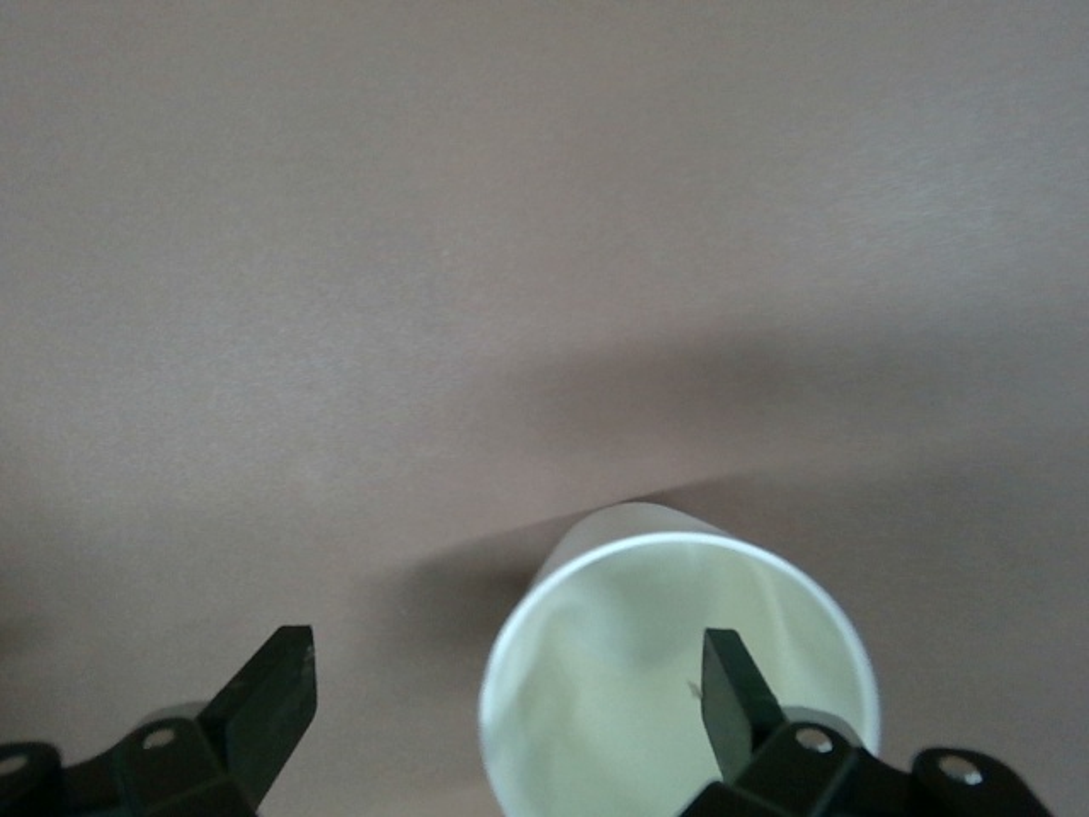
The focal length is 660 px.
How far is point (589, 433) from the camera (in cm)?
20.9
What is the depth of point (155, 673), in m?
0.217
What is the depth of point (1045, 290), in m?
0.203
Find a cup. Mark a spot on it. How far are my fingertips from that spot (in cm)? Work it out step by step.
Where the fingertips would meet: at (508, 665), depth ≈ 16.4 cm
Cup: at (591, 724), depth ≈ 18.7 cm
Ahead = object depth - fingertip depth = 18.7 - 16.4 = 2.3 cm
Right of the fingertips ≈ 2.2 cm
Down from the fingertips ≈ 2.5 cm
Distance = sqrt(ahead^2 + right^2 + down^2) = sqrt(2.3^2 + 2.2^2 + 2.5^2) = 4.0 cm
